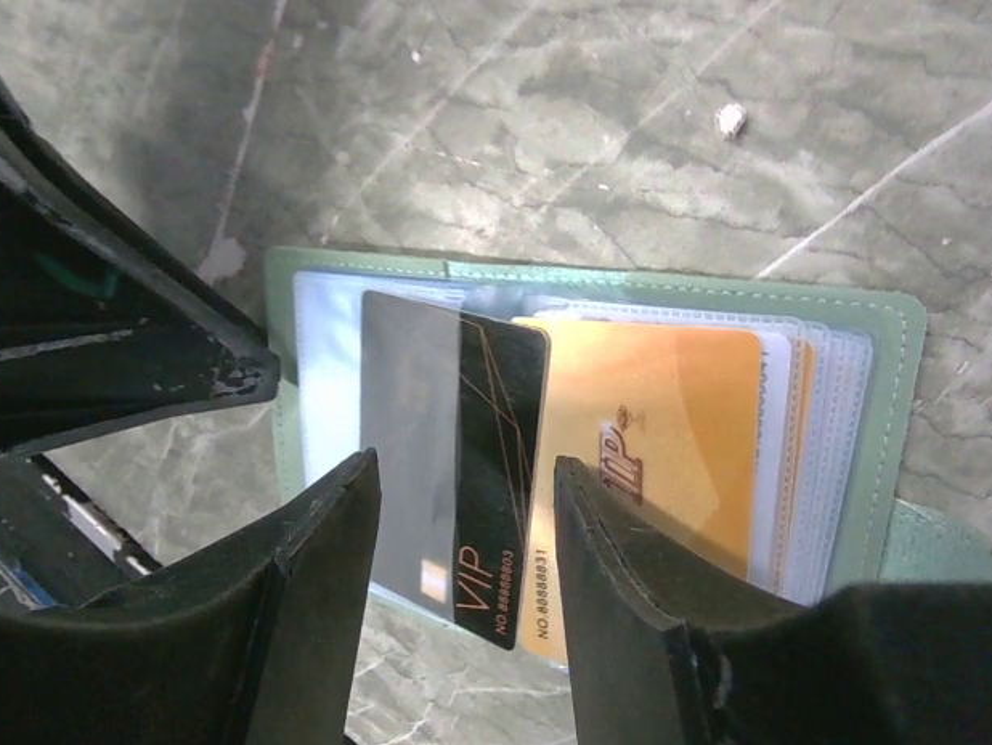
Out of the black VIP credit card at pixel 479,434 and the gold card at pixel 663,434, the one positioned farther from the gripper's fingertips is the gold card.
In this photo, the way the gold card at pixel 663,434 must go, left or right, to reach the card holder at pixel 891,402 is right.
